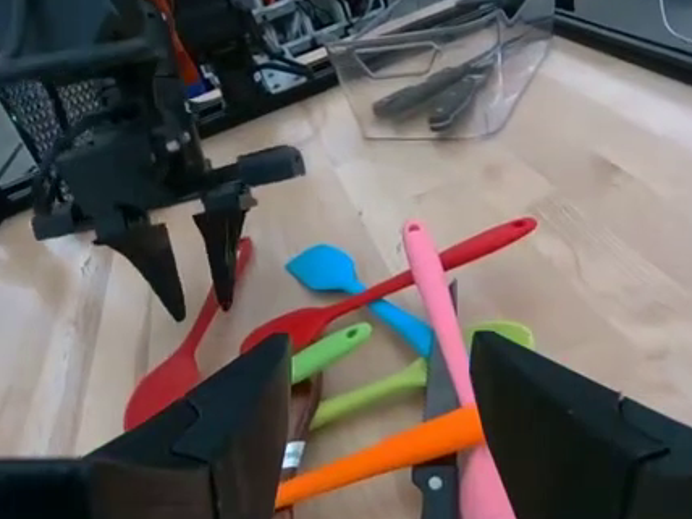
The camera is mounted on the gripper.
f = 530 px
Work out how far the pink utensil seen at (445, 325) is from the camera's viewpoint. Use cm. No need to be exact. Tell me briefly.
Answer:
Depth: 28 centimetres.
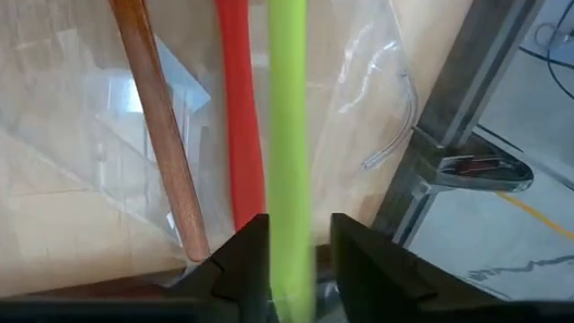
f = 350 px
Work out how far the red utensil seen at (236, 99) is from the camera's viewpoint. Use cm. No need to be exact. Tell me briefly.
Answer:
Depth: 14 centimetres.
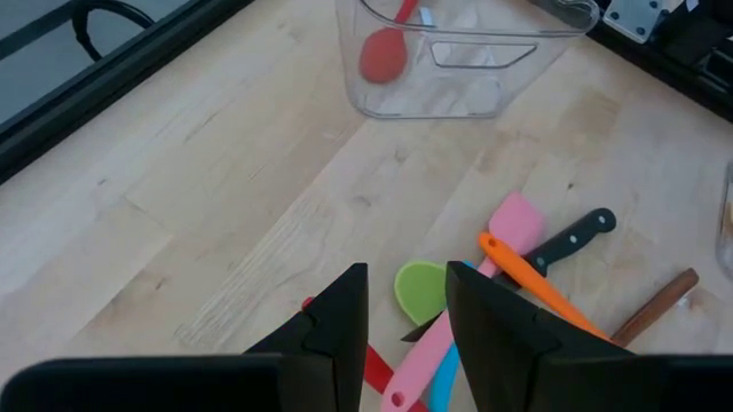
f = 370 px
Work out how far the green spoon seen at (420, 290) is from the camera's viewpoint. Use cm. No need to be exact. Tell me briefly.
Answer:
Depth: 25 centimetres.
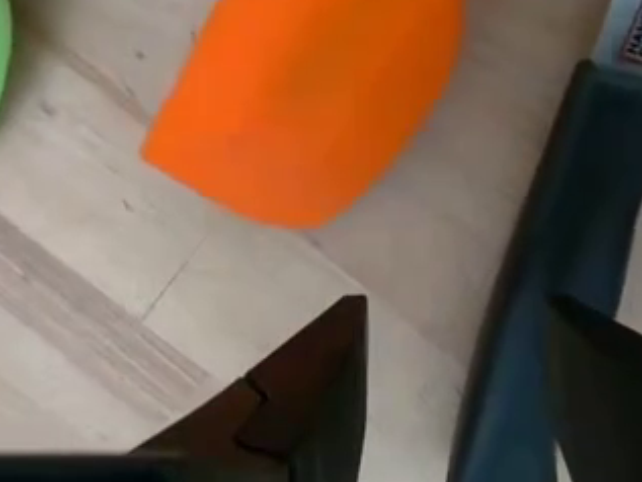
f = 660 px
Work out how far the orange spatula seen at (327, 51) is from the camera's viewpoint. Use cm. No need to be exact. Tell me briefly.
Answer:
Depth: 10 centimetres.
